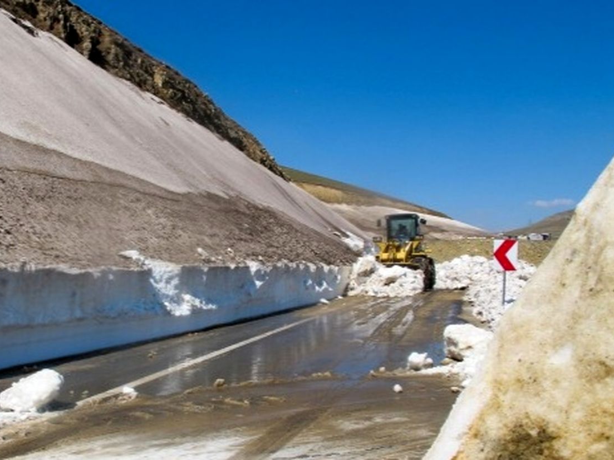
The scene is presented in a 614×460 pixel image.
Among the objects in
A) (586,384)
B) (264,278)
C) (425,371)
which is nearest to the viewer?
(586,384)

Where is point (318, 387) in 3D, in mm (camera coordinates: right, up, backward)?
(148, -2097, -9867)

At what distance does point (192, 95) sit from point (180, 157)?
2147 cm

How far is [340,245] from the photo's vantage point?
41.5m

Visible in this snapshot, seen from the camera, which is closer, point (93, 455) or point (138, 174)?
point (93, 455)

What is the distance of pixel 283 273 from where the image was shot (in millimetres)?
24863

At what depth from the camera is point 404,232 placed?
108 ft

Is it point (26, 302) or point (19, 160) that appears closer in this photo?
point (26, 302)

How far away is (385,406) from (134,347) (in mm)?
7214

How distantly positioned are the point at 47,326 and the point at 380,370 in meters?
5.86

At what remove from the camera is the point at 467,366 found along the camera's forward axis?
10.4 m

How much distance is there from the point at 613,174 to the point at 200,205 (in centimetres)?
2456

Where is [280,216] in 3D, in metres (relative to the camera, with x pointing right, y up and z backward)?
(-1.32, 0.70, -37.47)

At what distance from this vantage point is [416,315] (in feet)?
66.0

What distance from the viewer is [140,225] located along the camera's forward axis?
20222 mm

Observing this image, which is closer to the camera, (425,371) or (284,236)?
(425,371)

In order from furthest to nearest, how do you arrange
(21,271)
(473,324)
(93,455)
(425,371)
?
(473,324) → (21,271) → (425,371) → (93,455)

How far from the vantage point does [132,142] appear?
31.4 meters

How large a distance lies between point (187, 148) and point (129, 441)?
33.1 m

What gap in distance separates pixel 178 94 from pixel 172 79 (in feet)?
7.85

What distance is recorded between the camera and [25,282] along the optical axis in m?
12.7

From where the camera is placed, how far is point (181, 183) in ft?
97.2

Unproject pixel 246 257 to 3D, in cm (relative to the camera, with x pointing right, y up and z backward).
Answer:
(-191, -86, -2340)
